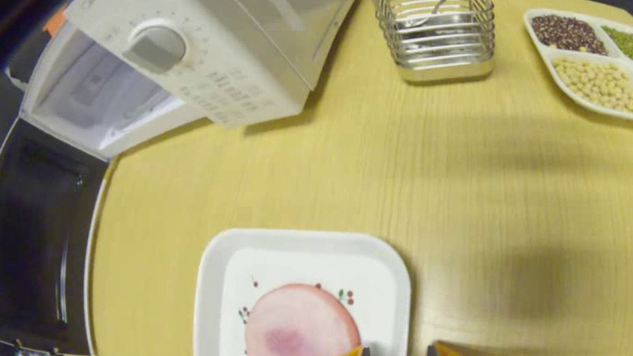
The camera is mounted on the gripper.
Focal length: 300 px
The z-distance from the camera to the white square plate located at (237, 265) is 7.9 in.
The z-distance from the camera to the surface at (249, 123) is 9.3 in.
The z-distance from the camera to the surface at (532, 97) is 5.9 in.
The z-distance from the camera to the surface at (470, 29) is 6.2 in.
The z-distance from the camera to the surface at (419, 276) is 5.5 in.
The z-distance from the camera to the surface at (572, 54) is 5.3 in.
